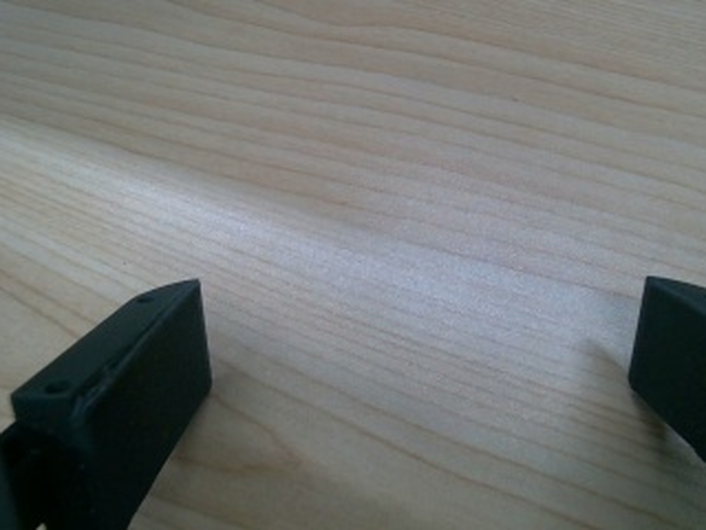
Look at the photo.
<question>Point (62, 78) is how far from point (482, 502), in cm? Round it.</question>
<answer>20</answer>
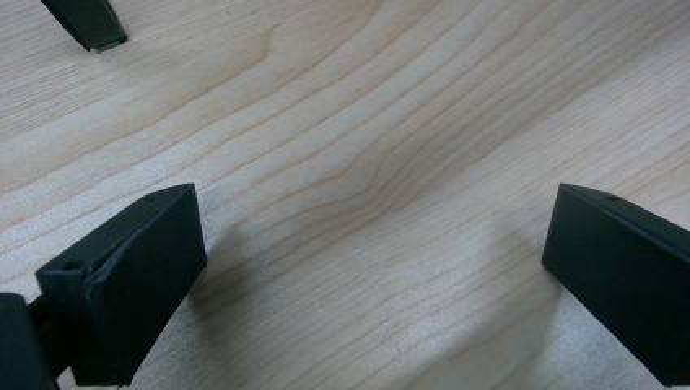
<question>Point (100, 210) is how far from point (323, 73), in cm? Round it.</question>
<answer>11</answer>
